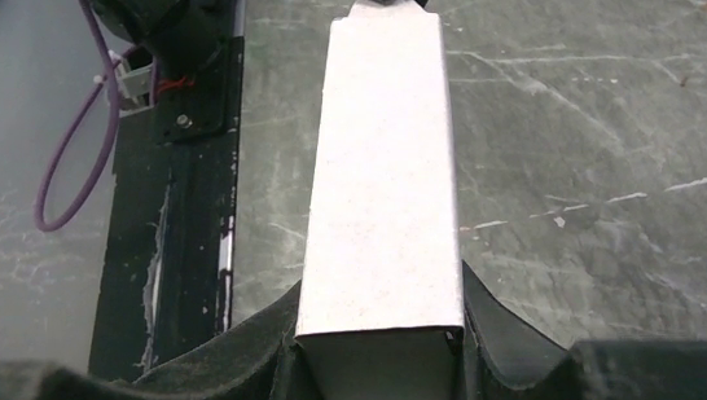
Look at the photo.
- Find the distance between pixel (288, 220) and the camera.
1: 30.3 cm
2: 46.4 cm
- 2
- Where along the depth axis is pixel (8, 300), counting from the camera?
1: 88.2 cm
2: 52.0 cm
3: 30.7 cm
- 2
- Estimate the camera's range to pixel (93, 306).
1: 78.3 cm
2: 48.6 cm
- 2
